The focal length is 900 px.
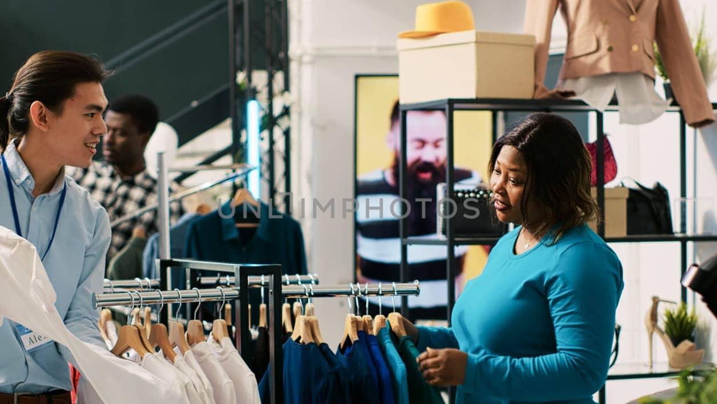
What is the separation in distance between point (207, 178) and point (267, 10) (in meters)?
1.87

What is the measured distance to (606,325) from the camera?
6.45 feet

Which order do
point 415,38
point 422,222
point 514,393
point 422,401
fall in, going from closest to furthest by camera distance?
point 514,393, point 422,401, point 415,38, point 422,222

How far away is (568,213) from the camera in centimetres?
207

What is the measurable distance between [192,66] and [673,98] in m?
6.59

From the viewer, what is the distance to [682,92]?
405cm

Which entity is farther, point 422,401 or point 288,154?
point 288,154

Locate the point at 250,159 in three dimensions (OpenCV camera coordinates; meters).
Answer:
(-0.70, -0.28, 5.81)

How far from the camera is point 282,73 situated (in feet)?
25.4

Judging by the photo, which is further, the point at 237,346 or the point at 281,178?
the point at 281,178

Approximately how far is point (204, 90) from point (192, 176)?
6.53 feet

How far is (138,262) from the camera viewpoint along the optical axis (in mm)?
4372

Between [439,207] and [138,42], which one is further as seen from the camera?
[138,42]

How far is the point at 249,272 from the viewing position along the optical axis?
246 centimetres

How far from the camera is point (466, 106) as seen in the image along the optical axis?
155 inches

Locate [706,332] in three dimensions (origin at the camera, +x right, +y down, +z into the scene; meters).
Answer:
(1.64, 0.61, 4.25)

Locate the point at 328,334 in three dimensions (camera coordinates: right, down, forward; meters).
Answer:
(-0.21, 0.92, 6.28)

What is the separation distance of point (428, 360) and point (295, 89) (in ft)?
16.0

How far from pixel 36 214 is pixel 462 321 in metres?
1.08

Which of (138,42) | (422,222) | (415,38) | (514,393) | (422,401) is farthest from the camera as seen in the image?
(138,42)

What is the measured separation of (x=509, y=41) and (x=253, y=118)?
2489mm

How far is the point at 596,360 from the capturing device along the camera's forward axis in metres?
1.96

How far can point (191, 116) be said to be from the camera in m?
8.16
